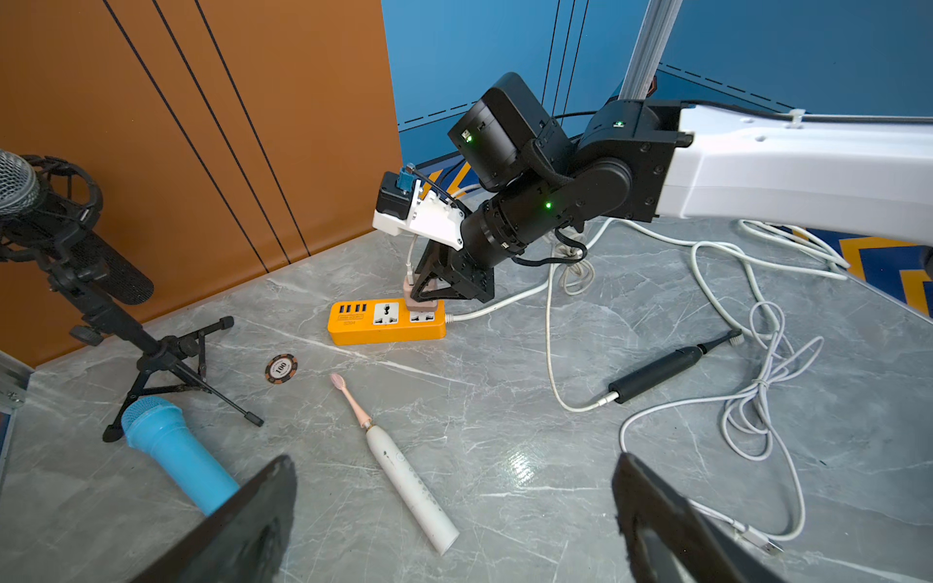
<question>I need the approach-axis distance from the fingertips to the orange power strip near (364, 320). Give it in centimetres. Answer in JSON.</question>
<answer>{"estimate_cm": 31.3}</answer>
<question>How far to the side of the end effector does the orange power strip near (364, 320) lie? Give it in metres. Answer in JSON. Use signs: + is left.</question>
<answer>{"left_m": 0.124}</answer>
